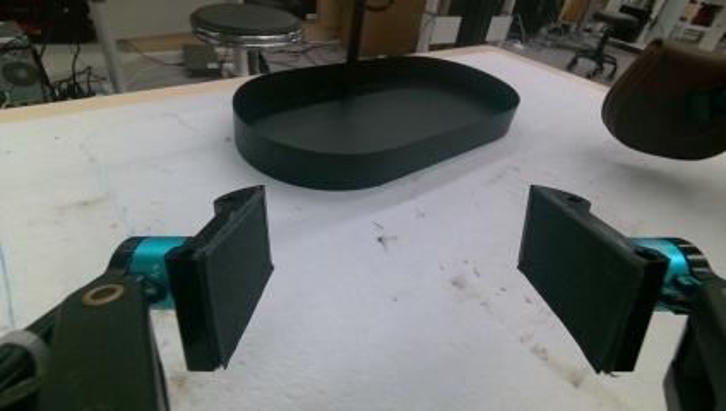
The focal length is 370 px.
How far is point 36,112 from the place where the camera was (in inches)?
11.35

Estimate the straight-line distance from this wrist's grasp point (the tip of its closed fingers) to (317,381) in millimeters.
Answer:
82

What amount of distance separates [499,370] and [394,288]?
0.202 ft

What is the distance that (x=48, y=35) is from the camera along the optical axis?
1.803 meters

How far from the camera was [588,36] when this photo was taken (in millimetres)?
3473

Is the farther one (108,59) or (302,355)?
(108,59)

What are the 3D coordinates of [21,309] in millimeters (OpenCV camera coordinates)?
(-146, 45, 158)

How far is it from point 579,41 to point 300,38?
3.357 metres

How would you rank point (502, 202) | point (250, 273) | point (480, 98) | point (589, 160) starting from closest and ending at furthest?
1. point (250, 273)
2. point (502, 202)
3. point (589, 160)
4. point (480, 98)

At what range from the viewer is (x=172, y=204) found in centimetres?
22.3

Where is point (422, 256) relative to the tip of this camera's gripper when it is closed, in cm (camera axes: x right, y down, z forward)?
(2.5, 2.4, 10.5)

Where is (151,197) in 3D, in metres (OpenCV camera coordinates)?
(-0.128, -0.004, 0.225)

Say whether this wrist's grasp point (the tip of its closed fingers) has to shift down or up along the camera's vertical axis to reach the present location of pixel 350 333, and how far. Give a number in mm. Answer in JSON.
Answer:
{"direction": "down", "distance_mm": 53}

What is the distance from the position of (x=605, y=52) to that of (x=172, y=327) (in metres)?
4.269

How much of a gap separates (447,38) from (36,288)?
2315mm

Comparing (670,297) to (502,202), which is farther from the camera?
(502,202)

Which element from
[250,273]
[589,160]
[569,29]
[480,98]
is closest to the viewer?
[250,273]

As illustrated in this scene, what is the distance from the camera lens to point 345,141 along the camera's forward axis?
31.5cm

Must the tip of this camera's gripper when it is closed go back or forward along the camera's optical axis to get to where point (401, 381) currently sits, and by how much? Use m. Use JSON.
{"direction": "forward", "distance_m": 0.044}

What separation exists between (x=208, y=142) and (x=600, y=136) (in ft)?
1.343

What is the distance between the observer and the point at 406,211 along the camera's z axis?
25.0 cm

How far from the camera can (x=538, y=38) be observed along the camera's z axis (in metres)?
3.484

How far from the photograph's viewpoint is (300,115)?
1.106ft

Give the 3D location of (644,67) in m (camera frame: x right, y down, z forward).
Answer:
(0.227, -0.109, 0.294)

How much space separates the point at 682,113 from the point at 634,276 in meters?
0.328

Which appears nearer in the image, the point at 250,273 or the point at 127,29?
the point at 250,273

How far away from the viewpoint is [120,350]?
0.166 ft
